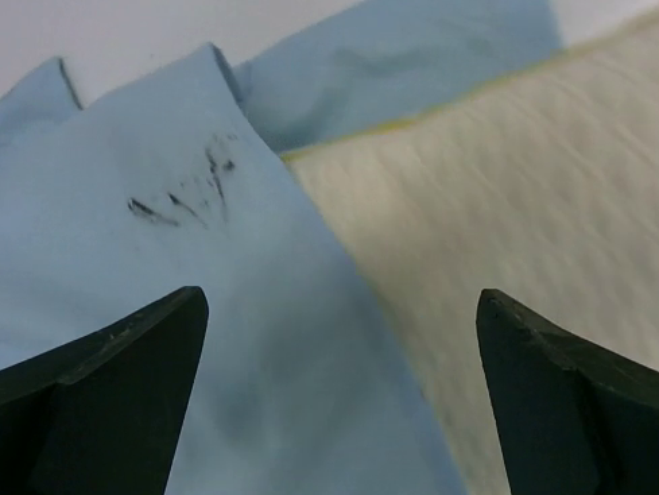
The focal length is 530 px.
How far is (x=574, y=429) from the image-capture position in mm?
79

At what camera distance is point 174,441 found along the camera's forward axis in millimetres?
129

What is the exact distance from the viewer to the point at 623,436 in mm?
64

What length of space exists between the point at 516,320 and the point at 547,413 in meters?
0.025

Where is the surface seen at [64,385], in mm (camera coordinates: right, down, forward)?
(-41, 21, 84)

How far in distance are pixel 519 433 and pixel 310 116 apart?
0.203 metres

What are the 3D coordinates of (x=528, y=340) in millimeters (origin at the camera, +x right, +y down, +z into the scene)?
(39, 18, 100)

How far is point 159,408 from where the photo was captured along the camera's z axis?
120 mm

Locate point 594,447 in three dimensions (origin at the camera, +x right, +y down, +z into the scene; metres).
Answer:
(0.038, 0.028, 0.072)

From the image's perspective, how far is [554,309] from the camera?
20.6cm

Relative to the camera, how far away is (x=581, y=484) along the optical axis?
0.252 ft

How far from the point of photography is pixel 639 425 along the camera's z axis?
0.197 feet

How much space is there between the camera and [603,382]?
0.251 feet

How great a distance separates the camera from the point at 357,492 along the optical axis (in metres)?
0.227

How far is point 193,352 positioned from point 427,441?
4.91 inches
